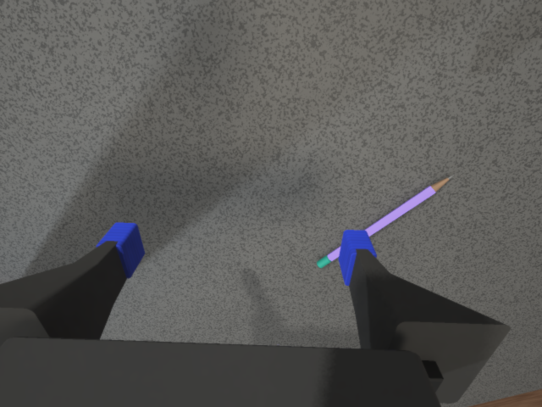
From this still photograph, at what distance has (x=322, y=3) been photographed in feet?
0.529

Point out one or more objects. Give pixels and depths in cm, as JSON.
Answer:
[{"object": "pencil", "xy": [390, 217], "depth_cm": 23.1}]

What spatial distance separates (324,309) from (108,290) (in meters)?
0.237

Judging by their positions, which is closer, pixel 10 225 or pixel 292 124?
pixel 292 124

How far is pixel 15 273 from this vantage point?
0.279 m

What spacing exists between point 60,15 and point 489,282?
0.399 meters

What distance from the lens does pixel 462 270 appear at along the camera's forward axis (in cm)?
27.1

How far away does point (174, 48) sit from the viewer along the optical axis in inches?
6.84

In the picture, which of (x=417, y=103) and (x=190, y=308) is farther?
(x=190, y=308)

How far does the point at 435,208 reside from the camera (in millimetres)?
234

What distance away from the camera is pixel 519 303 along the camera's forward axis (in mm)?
296

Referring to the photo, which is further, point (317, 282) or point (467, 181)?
point (317, 282)

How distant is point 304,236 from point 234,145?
100mm

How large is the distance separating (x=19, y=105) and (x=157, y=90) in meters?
0.095

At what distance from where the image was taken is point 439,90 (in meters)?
0.185

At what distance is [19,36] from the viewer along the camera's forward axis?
0.171 m

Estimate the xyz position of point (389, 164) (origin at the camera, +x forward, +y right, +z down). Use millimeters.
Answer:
(214, 89, -29)

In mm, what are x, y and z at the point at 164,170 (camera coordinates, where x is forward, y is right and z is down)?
(218, -81, -25)
